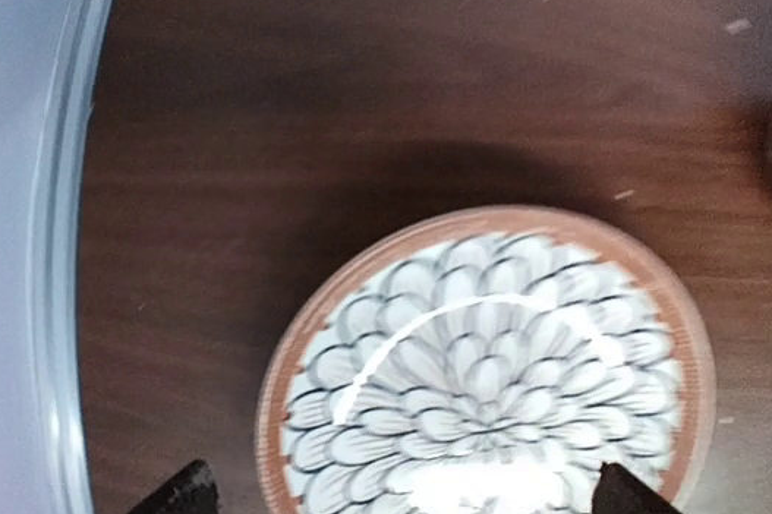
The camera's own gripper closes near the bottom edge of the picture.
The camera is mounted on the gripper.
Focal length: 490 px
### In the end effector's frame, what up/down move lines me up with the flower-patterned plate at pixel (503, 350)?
4.8 cm down

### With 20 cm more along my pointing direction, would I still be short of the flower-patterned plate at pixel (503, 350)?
no

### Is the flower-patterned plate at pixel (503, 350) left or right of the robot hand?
right

